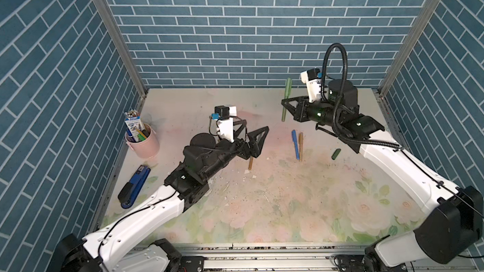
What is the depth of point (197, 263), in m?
0.757
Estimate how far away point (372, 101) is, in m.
1.224
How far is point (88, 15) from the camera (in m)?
0.872
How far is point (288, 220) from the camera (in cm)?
85.1
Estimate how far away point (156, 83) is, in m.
1.245
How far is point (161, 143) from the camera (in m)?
1.045
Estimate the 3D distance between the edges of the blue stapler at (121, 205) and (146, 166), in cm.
14.8
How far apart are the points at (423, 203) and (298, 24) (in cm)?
75.9
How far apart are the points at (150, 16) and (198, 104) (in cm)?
41.8
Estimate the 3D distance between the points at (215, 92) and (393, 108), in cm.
86.6
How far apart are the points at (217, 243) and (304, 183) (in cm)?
36.4
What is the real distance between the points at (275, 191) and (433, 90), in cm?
69.3
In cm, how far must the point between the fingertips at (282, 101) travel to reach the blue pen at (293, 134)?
33.1
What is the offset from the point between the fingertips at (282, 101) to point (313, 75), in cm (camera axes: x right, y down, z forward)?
7.2, -6.8, -8.9
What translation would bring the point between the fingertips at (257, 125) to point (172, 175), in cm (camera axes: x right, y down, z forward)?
-19.6, 10.7, -14.2
